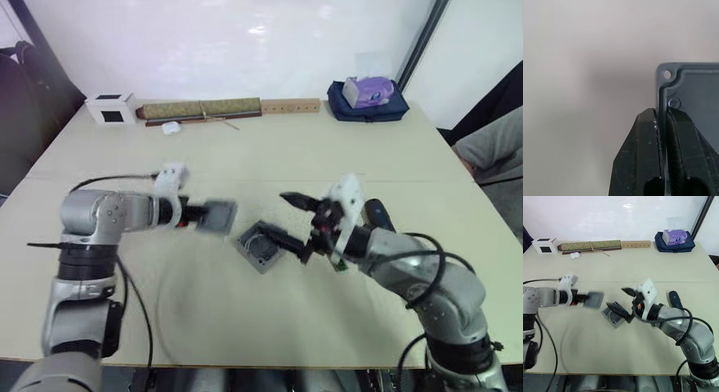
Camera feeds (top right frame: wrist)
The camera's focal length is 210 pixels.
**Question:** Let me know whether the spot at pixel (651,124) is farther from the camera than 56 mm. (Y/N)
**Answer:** Y.

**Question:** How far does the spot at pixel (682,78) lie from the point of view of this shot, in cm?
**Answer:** 8.6 cm.

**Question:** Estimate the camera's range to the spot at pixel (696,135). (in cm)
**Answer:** 6.7 cm.

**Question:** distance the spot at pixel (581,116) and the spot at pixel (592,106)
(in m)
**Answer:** 0.009 m.

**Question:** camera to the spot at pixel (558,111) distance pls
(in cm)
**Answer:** 12.5 cm.

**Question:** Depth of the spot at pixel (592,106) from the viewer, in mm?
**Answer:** 127 mm.

